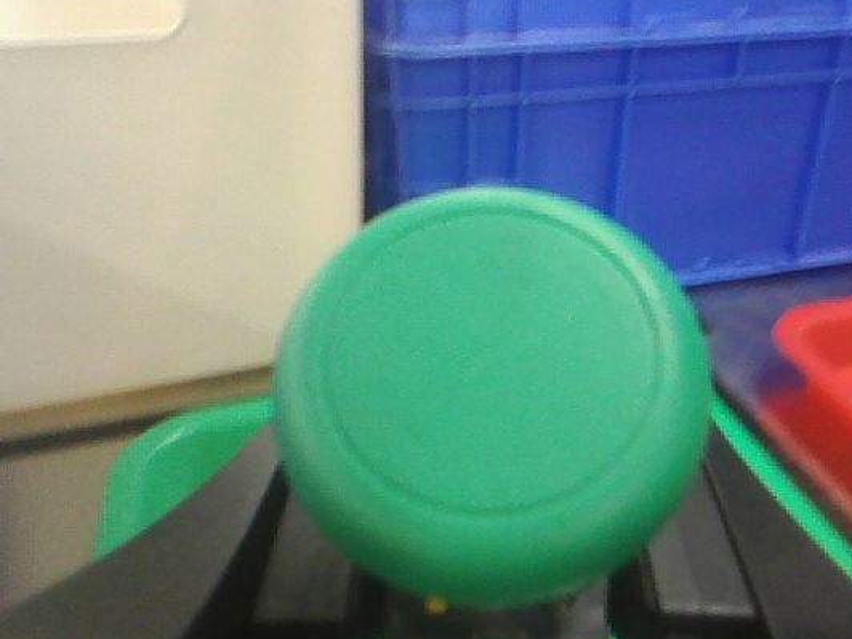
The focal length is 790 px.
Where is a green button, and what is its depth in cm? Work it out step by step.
Location: (492, 385)
Edge pixels: (277, 397), (708, 397)
Span in pixels = 708 - 277 = 431 px
True span ~ 3.8 cm
Distance from the camera = focal length * true span / span in pixels = 790 * 3.8 / 431 = 7.0 cm
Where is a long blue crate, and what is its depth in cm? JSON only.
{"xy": [759, 152], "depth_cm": 49.4}
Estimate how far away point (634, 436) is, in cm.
6.7
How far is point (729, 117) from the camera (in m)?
0.48
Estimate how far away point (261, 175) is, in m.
0.38
